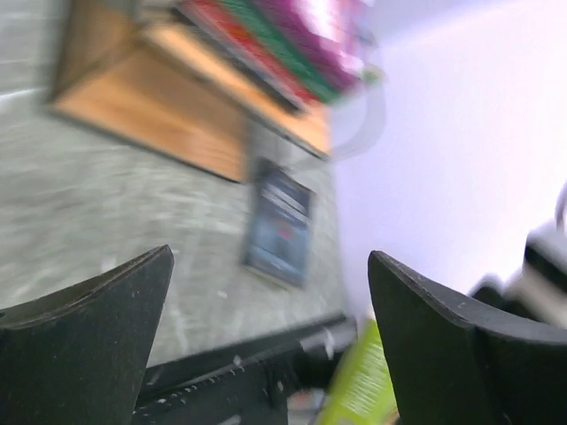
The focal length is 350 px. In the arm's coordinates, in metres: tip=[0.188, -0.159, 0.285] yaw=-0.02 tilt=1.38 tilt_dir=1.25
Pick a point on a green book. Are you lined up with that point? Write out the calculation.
Green book: pixel (270, 37)
Going straight down, the gripper lands at: (2, 290)
Offset right in the image ≈ 0.067 m
Offset up in the image ≈ 0.210 m
Image right, in the arm's axes = (cos(yaw), sin(yaw)) = (cos(-0.02), sin(-0.02)) = (1.000, -0.020)
Image up, in the arm's axes = (-sin(yaw), cos(yaw)) = (0.020, 1.000)
Move = offset right × image right + offset up × image up = 0.067 × (1.000, -0.020) + 0.210 × (0.020, 1.000) = (0.071, 0.209) m
New position = tip + move = (0.188, -0.159) + (0.071, 0.209) = (0.259, 0.050) m
Distance to move = √(0.071² + 0.209²) = 0.221 m
Lined up (within 0.02 m)? 0.221 ≥ 0.02, so no
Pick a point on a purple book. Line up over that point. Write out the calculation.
Purple book: pixel (288, 13)
Going straight down, the gripper lands at: (2, 290)
Offset right in the image ≈ 0.053 m
Offset up in the image ≈ 0.209 m
Image right, in the arm's axes = (cos(yaw), sin(yaw)) = (cos(-0.02), sin(-0.02)) = (1.000, -0.020)
Image up, in the arm's axes = (-sin(yaw), cos(yaw)) = (0.020, 1.000)
Move = offset right × image right + offset up × image up = 0.053 × (1.000, -0.020) + 0.209 × (0.020, 1.000) = (0.057, 0.208) m
New position = tip + move = (0.188, -0.159) + (0.057, 0.208) = (0.245, 0.049) m
Distance to move = √(0.057² + 0.208²) = 0.216 m
Lined up to begin with (within 0.02 m)? 0.216 ≥ 0.02, so no
